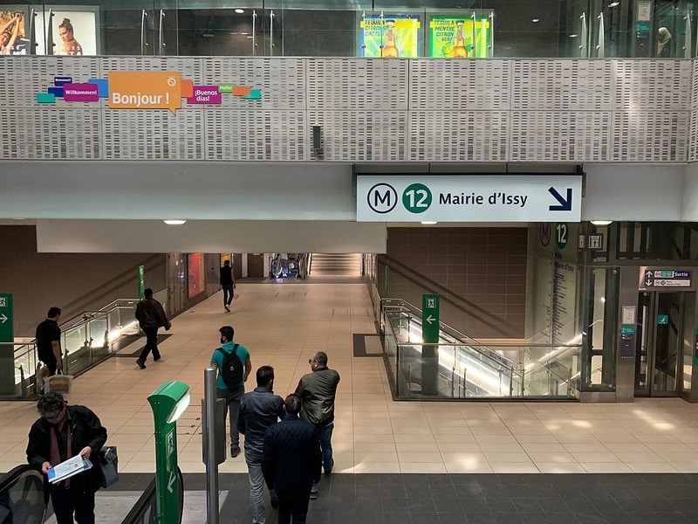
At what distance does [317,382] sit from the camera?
4.97m

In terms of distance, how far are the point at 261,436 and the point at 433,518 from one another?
5.39 feet

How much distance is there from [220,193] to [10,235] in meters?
11.1

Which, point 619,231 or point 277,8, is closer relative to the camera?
point 277,8

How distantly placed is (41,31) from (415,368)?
20.2ft

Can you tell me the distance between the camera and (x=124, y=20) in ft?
18.8

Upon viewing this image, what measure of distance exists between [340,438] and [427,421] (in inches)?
49.5

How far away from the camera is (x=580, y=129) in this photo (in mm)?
5645

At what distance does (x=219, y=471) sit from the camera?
5.54 m

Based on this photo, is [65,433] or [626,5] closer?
[65,433]

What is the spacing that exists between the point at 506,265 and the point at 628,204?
745 centimetres

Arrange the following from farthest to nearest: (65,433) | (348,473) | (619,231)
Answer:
1. (619,231)
2. (348,473)
3. (65,433)

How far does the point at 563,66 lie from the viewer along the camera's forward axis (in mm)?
5621

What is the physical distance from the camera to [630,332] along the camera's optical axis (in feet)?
25.3

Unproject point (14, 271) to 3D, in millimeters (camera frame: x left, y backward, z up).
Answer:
(8778, -14203, -240)

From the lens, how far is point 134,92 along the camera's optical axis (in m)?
5.60

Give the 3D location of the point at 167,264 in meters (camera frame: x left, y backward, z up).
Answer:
(4.88, -14.58, -0.06)

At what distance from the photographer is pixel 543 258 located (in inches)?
417

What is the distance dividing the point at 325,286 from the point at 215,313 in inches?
290

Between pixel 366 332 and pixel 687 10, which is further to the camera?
pixel 366 332

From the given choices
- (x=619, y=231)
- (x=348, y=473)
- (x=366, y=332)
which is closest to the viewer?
(x=348, y=473)

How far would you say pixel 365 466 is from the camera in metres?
5.64

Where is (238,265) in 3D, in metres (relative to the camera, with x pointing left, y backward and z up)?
(5.00, -24.53, -0.14)
